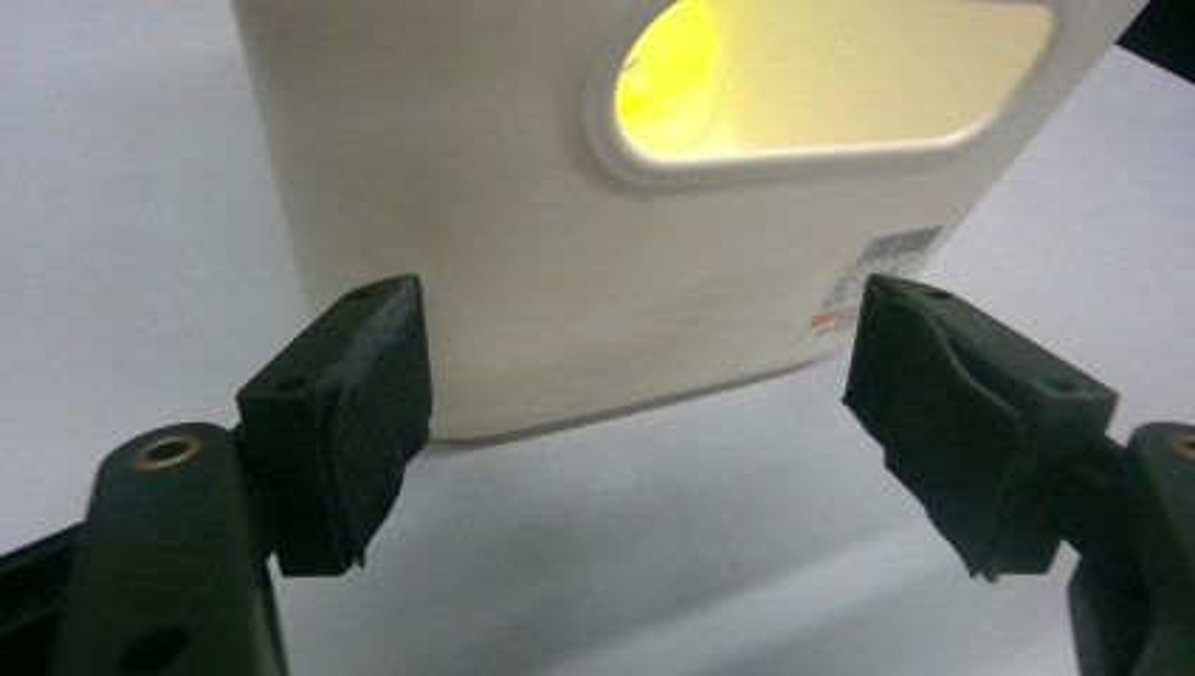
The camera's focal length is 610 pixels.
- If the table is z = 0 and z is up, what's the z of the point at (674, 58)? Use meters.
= 0.035
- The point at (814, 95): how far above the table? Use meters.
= 0.054
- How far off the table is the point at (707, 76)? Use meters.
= 0.029
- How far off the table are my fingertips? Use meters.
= 0.061
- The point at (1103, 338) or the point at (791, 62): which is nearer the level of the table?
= point at (1103, 338)
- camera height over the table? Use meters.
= 0.136
